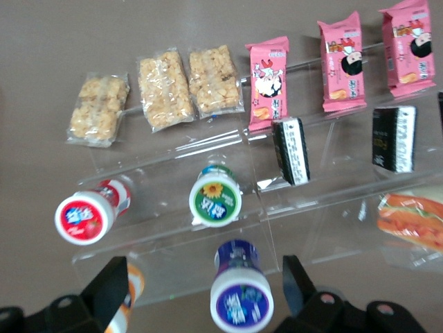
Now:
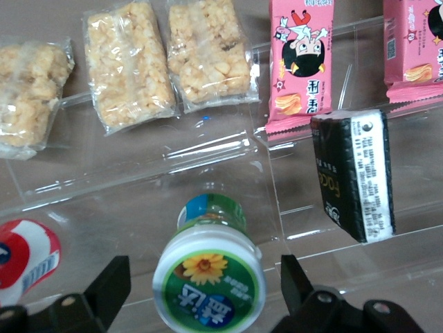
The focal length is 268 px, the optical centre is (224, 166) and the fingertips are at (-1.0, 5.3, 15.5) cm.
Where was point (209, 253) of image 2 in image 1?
[214, 183]
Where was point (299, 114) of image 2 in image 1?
[268, 119]
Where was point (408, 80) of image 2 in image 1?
[332, 98]
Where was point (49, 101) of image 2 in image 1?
[117, 112]
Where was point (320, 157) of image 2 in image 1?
[274, 142]
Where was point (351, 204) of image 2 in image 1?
[286, 165]
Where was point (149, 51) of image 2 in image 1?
[179, 82]
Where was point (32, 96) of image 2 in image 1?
[108, 109]
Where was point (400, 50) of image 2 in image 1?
[327, 80]
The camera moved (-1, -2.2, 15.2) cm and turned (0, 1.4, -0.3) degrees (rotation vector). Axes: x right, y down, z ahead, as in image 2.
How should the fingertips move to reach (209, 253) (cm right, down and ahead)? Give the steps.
Same point in image 1: (214, 183)
Lens distortion: small
Without the rotation = (214, 183) rotated by (0, -1.4, 0.3) degrees = (207, 183)
Disparity in y = 183 - 253 = -70 px
Pixels from centre = 183 - 166 = 17 px
Depth = (focal length * move down - pixels from centre * move ahead) / disparity = (268 * (-2.2) - 17 * 15.2) / (-70) = (-589.6 - 258.4) / (-70) = -848 / (-70) = 12.1 cm
Right of the camera = (x - centre x) * depth / focal length = (209 - 224) * 12.1 / 268 = -0.7 cm
Down from the camera = (y - centre y) * depth / focal length = (253 - 166) * 12.1 / 268 = 3.9 cm
Offset = (right, down, depth) - fingertips = (-0.7, 3.9, 12.1) - (-1.0, 5.3, 15.5) = (0.3, -1.4, -3.4) cm
Would the fingertips close on that exact spot? no
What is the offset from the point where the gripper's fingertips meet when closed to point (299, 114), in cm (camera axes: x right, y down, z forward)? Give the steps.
Same point in image 1: (268, 119)
Lens distortion: small
Without the rotation = (268, 119) rotated by (0, -1.4, 0.3) degrees = (262, 119)
Disparity in x = 262 - 299 = -37 px
Pixels from centre = 262 - 224 = 38 px
Depth = (focal length * move right - pixels from centre * move ahead) / disparity = (268 * (-1) - 38 * 15.2) / (-37) = (-268 - 577.6) / (-37) = -845.6 / (-37) = 22.9 cm
Right of the camera = (x - centre x) * depth / focal length = (299 - 224) * 22.9 / 268 = 6.4 cm
Down from the camera = (y - centre y) * depth / focal length = (114 - 166) * 22.9 / 268 = -4.4 cm
Offset = (right, down, depth) - fingertips = (6.4, -4.4, 22.9) - (-1.0, 5.3, 15.5) = (7.4, -9.7, 7.4) cm
Would the fingertips close on that exact spot? no
